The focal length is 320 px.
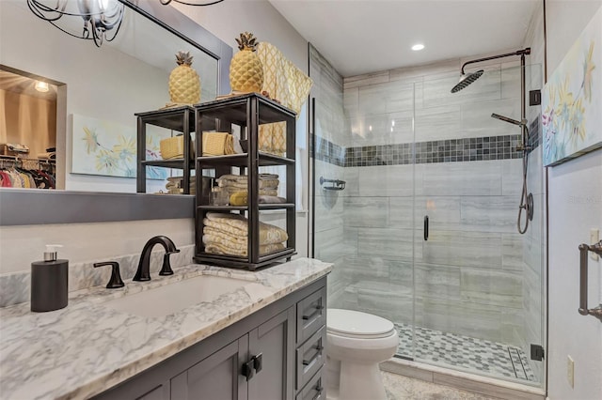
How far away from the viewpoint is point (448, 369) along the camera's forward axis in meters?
2.25

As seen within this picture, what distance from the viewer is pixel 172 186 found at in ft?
4.69

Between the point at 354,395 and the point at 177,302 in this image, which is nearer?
the point at 177,302

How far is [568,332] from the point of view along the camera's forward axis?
5.23 ft

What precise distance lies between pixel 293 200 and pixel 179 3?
3.47 feet

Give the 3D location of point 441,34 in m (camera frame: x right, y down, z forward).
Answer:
(1.11, -1.31, 2.54)

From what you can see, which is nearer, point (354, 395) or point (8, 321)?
point (8, 321)

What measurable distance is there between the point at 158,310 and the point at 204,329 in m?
0.47

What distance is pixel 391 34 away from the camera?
2.54 metres

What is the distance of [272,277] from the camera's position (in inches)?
50.0

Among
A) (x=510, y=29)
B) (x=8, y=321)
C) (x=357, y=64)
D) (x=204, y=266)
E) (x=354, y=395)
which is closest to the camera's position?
(x=8, y=321)

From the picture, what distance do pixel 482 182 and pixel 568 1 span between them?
1.47 m

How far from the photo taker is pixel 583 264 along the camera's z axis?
115cm

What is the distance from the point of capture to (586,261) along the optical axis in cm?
114

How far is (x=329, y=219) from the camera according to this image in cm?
291

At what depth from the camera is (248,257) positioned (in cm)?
135

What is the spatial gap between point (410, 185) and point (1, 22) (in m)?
2.74

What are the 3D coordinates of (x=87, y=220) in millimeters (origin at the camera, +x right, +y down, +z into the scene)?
(-703, 67, 1062)

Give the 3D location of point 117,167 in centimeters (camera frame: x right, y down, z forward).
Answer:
(-67, -12, 118)

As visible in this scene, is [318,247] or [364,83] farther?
[364,83]

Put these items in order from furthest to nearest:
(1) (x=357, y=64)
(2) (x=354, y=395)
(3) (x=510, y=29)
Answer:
(1) (x=357, y=64) > (3) (x=510, y=29) > (2) (x=354, y=395)

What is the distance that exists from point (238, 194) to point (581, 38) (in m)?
1.53

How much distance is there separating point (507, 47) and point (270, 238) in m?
2.75
